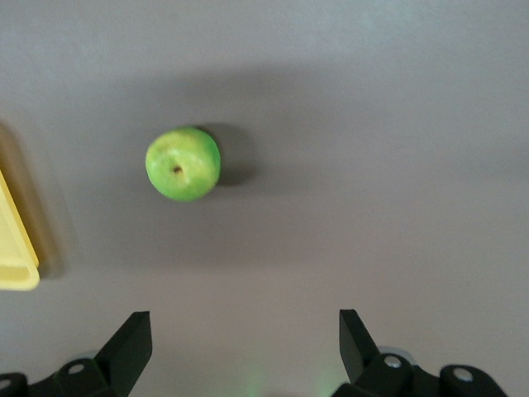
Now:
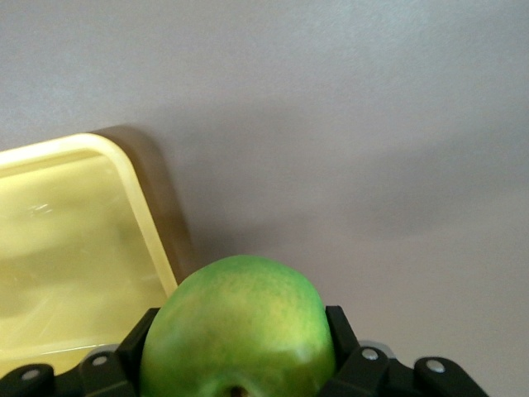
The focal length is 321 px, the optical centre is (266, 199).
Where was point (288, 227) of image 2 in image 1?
[103, 208]
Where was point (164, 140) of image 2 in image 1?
[17, 133]
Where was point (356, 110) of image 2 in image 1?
[141, 140]
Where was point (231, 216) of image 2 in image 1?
[65, 192]
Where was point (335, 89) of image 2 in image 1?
[127, 124]
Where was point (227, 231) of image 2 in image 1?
[63, 202]
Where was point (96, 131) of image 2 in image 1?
out of view
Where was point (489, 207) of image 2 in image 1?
[235, 222]
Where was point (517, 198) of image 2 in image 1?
[253, 220]
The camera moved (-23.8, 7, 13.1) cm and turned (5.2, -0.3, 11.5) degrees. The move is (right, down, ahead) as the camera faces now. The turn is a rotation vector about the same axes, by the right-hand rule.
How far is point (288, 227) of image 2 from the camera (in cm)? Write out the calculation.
Match in image 1: (103, 208)
Lens distortion: small
With the camera's turn undone = (103, 208) rotated by (-5.2, 0.3, -11.5) degrees = (111, 270)
Disparity in x = 111 - 288 = -177 px
Pixels from centre = 111 - 266 = -155 px
Depth = (focal length * move right - pixels from centre * move ahead) / disparity = (321 * (-23.8) - (-155) * 13.1) / (-177) = (-7639.8 - (-2030.5)) / (-177) = -5609.3 / (-177) = 31.7 cm
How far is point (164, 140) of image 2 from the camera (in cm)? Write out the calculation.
Match in image 1: (17, 133)
Lens distortion: small
With the camera's turn undone = (17, 133) rotated by (-5.2, 0.3, -11.5) degrees = (16, 213)
Disparity in x = 16 - 164 = -148 px
Pixels from centre = 16 - 266 = -250 px
Depth = (focal length * move right - pixels from centre * move ahead) / disparity = (321 * (-23.8) - (-250) * 13.1) / (-148) = (-7639.8 - (-3275)) / (-148) = -4364.8 / (-148) = 29.5 cm
